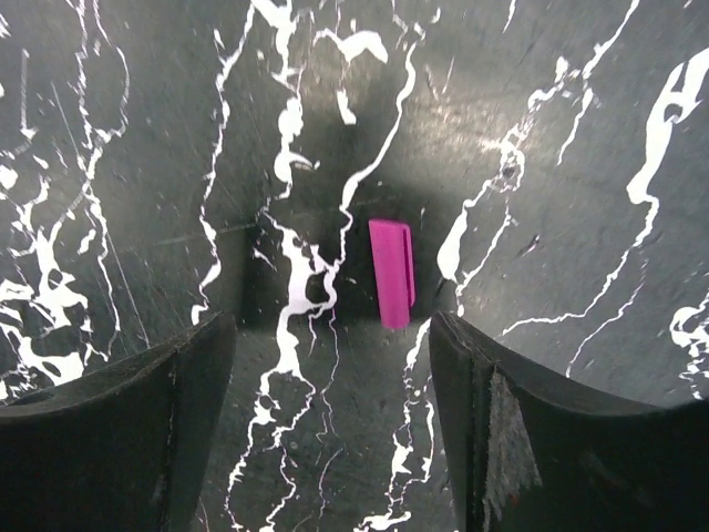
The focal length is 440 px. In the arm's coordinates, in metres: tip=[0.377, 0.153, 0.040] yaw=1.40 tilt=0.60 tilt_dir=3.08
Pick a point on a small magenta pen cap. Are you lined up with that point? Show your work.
Small magenta pen cap: at (390, 235)
Where the gripper would land, going straight down: (337, 295)
Gap right in the image ≈ 0.020 m
Gap up in the image ≈ 0.027 m
Image right, in the arm's axes = (cos(yaw), sin(yaw)) = (cos(1.40), sin(1.40)) = (0.170, 0.985)
Image up, in the arm's axes = (-sin(yaw), cos(yaw)) = (-0.985, 0.170)
Move = gap right × image right + gap up × image up = 0.020 × (0.170, 0.985) + 0.027 × (-0.985, 0.170) = (-0.023, 0.024) m
Goal = tip + move = (0.377, 0.153) + (-0.023, 0.024) = (0.354, 0.177) m
Length of the move = √((-0.023)² + 0.024²) = 0.033 m
Lined up (within 0.02 m)? 0.033 ≥ 0.02, so no
